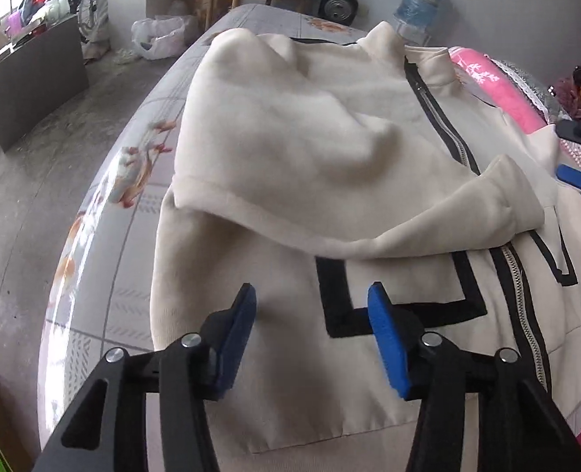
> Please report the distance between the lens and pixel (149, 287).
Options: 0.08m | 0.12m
0.12m
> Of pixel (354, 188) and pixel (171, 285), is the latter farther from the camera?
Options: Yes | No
No
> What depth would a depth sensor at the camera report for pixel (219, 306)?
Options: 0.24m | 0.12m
0.12m
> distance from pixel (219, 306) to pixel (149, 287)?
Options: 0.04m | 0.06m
0.04m
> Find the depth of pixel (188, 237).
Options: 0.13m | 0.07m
0.13m
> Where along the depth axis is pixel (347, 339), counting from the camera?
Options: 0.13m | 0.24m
0.13m
